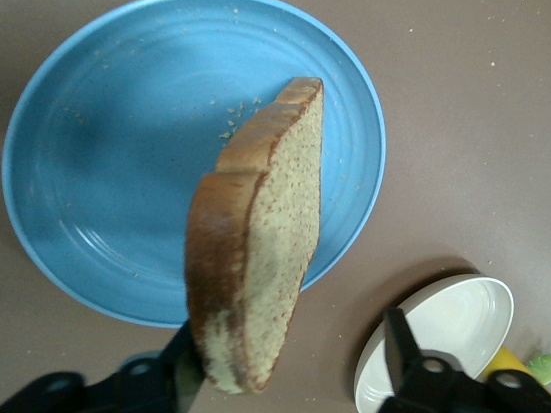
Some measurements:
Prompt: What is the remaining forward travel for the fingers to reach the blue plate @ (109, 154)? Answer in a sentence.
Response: Moving straight along its axis, the tool tip reaches the level of the blue plate after 3.7 centimeters.

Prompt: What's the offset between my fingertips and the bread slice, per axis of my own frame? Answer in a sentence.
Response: The three-part move needed to put the fingertips on the bread slice is 0.6 centimeters to the left, 5.2 centimeters up and 5.5 centimeters back.

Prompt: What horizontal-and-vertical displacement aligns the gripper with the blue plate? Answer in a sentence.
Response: Aligning the claw with the blue plate in the gripper frame takes 9.8 centimeters to the left and 7.1 centimeters up.

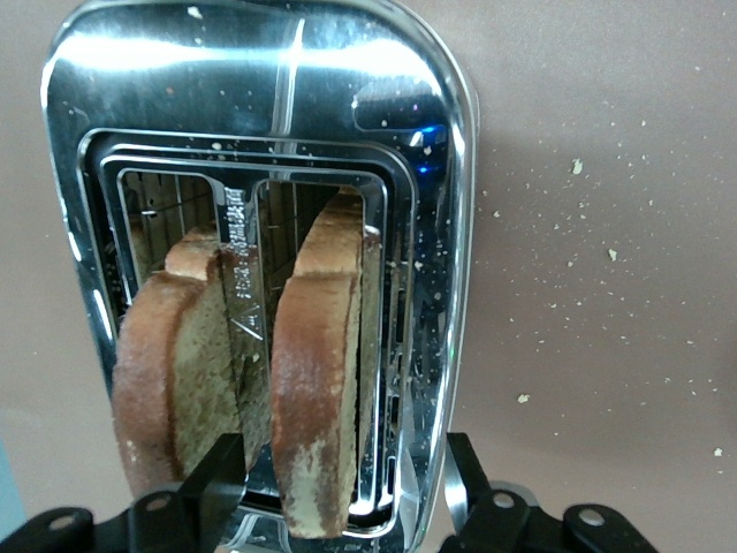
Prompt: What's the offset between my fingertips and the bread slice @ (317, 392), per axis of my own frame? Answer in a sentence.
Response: The three-part move needed to put the fingertips on the bread slice @ (317, 392) is 0.3 centimeters to the left, 3.9 centimeters up and 5.0 centimeters back.

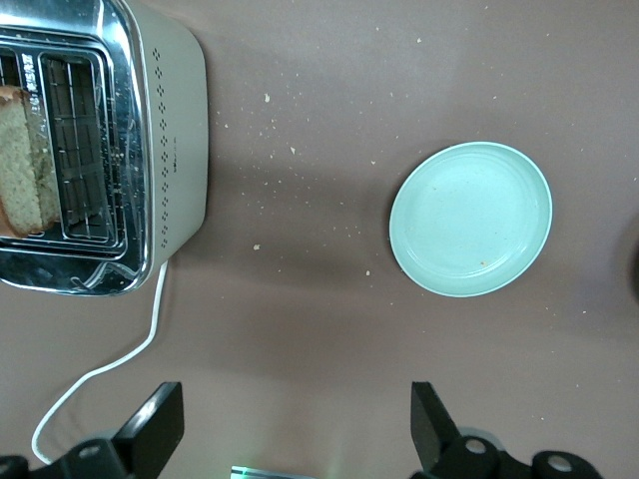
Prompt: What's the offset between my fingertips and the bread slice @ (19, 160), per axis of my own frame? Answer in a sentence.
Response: The three-part move needed to put the fingertips on the bread slice @ (19, 160) is 20.7 centimeters to the left, 11.2 centimeters up and 11.9 centimeters forward.

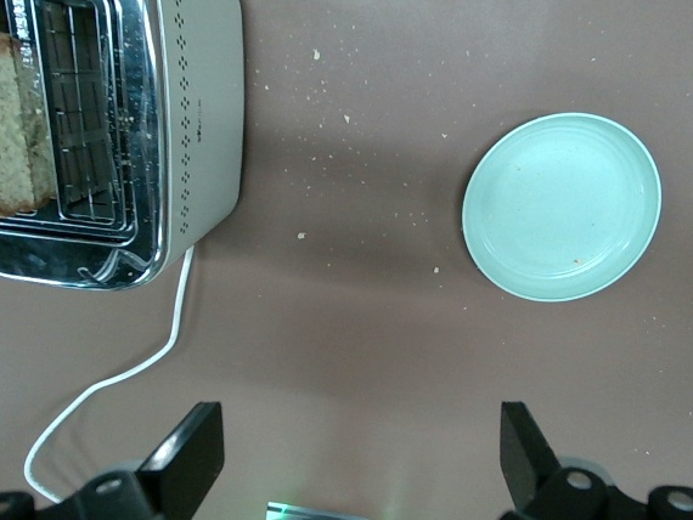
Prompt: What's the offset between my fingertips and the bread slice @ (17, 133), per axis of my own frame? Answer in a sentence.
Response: The three-part move needed to put the fingertips on the bread slice @ (17, 133) is 21.9 centimeters to the left, 11.3 centimeters up and 13.1 centimeters forward.

